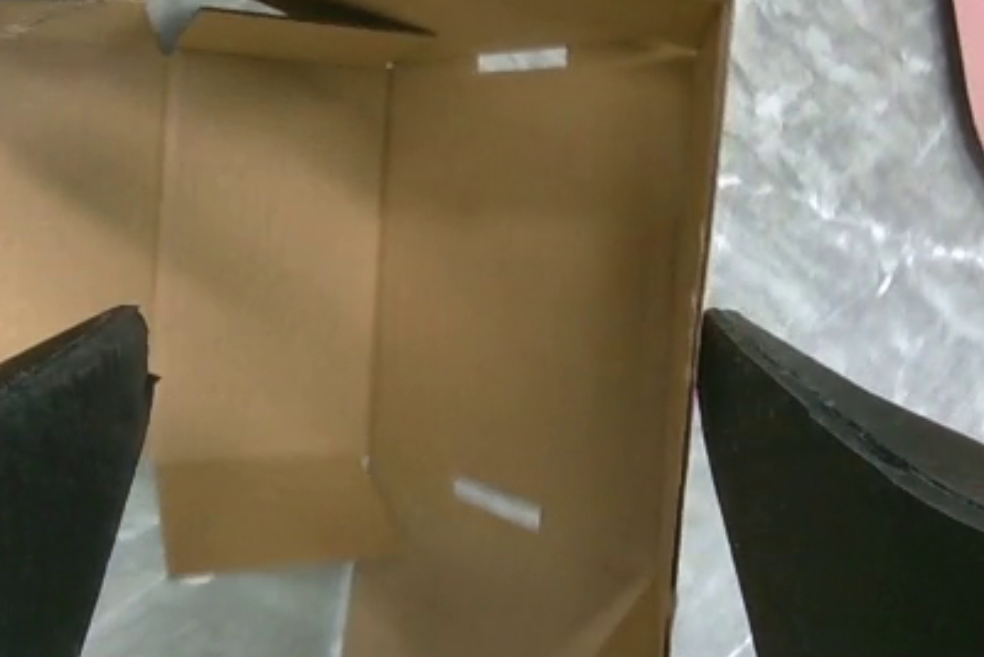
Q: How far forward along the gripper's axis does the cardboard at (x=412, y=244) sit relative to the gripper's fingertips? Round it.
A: 3 inches
